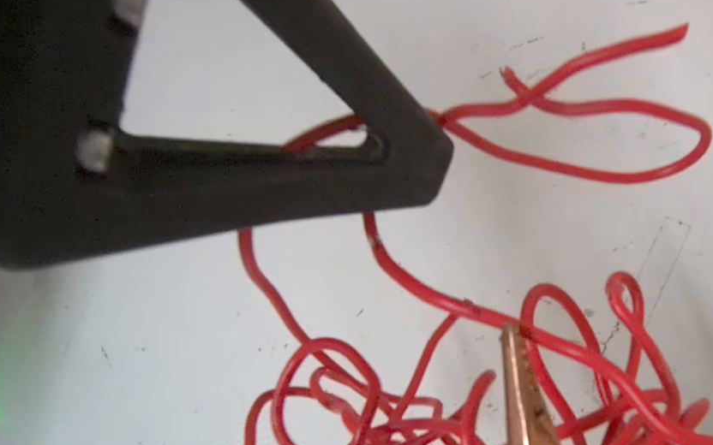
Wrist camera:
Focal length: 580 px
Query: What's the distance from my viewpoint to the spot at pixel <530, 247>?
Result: approx. 25.0 centimetres
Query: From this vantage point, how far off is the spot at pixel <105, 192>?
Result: approx. 10.5 centimetres
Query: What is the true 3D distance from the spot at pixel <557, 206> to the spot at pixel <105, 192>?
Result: approx. 19.9 centimetres
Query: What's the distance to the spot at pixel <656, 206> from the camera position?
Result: approx. 23.9 centimetres
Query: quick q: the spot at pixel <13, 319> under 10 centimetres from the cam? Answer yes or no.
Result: no
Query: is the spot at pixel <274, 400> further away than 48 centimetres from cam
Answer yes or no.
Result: no
